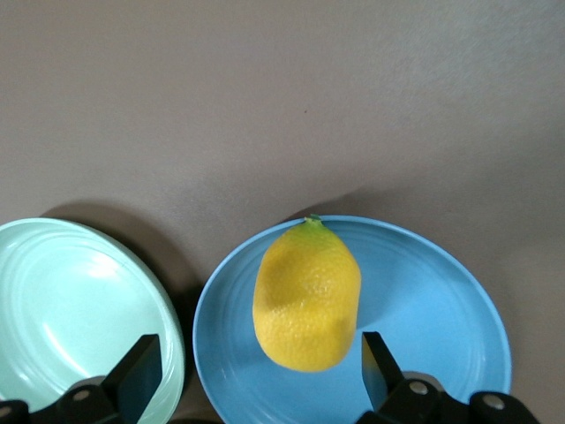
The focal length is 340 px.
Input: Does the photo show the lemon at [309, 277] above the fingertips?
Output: Yes.
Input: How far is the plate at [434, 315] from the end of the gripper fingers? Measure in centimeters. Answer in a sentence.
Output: It's 11.2 cm.
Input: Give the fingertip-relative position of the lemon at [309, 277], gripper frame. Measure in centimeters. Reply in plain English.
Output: About 2.3 cm to the right, 2.6 cm up and 1.1 cm forward.
